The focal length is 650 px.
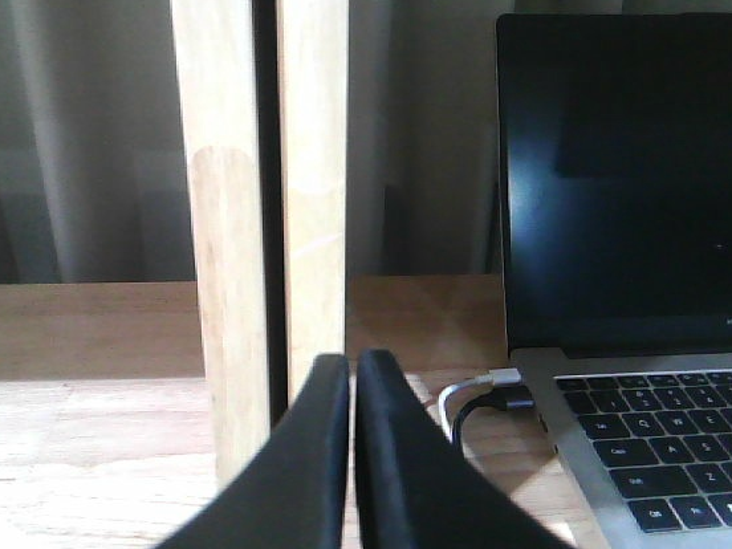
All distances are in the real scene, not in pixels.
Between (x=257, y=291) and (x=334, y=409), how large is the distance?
0.295 ft

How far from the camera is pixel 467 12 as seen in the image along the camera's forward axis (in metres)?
0.54

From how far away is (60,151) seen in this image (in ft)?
1.86

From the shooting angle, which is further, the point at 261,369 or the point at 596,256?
the point at 596,256

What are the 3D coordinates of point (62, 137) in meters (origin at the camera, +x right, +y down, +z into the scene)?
(-0.265, -0.120, 0.562)

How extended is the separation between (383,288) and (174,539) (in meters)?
0.47

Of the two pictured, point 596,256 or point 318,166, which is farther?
point 596,256

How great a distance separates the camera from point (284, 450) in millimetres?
81

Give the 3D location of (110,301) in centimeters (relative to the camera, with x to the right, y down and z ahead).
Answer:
(-20.4, 2.2, 52.1)

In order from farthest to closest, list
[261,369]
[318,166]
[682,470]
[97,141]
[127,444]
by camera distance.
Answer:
[97,141] > [127,444] > [682,470] > [261,369] > [318,166]

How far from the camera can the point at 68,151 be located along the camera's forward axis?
0.57 meters

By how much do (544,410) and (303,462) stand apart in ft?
0.95

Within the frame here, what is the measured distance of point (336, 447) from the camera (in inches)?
3.33

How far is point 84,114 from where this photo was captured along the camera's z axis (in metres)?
0.56

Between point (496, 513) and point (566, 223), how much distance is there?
0.36 metres

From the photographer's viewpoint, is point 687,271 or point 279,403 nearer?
point 279,403

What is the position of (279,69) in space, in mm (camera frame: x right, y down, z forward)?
(-21, -50, 155)

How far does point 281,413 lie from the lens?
0.20m

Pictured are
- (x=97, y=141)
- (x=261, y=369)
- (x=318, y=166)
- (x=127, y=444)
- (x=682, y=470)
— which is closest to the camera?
(x=318, y=166)

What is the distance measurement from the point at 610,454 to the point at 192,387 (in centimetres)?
24.5

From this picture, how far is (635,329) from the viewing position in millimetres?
410

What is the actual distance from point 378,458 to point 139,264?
1.868ft

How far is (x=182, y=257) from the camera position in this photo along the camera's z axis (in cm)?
60.7
